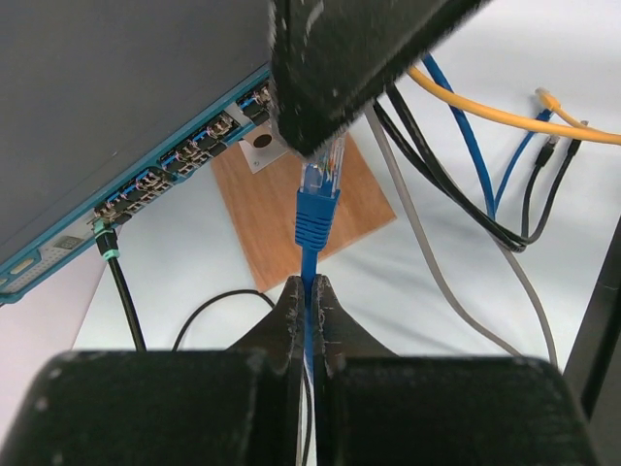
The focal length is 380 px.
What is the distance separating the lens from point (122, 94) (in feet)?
0.913

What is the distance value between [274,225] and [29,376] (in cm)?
49.2

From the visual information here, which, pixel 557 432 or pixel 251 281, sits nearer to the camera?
pixel 557 432

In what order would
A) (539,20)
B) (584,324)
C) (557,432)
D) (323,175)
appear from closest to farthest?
(557,432), (323,175), (584,324), (539,20)

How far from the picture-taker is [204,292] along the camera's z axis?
1.936ft

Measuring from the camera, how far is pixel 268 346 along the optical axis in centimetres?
7.9

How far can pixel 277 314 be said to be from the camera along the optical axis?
0.101 meters

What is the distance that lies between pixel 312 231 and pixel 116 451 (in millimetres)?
103

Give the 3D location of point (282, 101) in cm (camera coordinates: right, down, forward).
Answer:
(-0.7, -3.0, 8.5)

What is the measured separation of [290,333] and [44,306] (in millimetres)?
690

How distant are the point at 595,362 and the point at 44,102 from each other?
581 mm

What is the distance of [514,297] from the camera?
1.429 feet

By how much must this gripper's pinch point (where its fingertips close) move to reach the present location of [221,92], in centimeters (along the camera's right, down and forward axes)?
(-5.8, -11.1, 9.6)

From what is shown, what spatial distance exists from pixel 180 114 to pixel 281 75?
19.8 centimetres

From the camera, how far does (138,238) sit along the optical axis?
663mm

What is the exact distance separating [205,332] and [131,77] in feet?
1.314

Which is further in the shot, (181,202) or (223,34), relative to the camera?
(181,202)

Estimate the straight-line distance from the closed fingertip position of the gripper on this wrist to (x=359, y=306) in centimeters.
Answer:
36.5

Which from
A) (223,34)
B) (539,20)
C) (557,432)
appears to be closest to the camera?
(557,432)

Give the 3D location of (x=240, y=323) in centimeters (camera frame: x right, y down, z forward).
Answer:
(-10.9, 12.9, 55.8)

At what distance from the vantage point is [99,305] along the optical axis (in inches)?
26.40

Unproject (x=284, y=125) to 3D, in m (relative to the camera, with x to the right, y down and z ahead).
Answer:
(-0.007, -0.026, 0.088)

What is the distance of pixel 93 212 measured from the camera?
0.286 metres

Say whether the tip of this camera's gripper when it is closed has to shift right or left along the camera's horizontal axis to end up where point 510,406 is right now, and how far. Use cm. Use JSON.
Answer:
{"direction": "right", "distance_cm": 1.8}

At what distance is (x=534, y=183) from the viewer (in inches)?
17.57

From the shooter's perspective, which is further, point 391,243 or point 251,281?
point 251,281

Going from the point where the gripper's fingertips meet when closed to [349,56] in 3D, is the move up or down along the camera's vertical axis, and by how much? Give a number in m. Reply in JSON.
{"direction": "up", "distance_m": 0.055}
